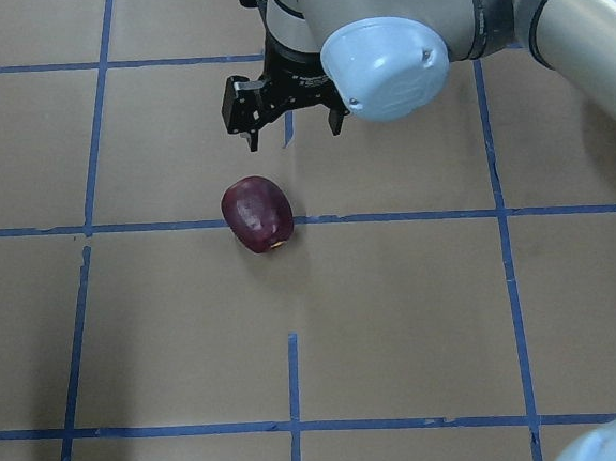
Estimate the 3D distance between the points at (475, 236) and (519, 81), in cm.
22.6
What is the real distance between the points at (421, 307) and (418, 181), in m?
0.160
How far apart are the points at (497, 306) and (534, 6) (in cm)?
42.4
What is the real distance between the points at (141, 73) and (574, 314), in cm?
61.0
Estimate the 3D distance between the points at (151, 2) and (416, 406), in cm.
64.4
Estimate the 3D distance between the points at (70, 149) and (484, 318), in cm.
54.2
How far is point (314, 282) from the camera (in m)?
0.846
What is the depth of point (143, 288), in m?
0.861
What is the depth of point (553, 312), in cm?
82.6
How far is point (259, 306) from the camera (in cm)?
84.1
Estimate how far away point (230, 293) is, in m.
0.851
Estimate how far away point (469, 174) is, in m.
0.899
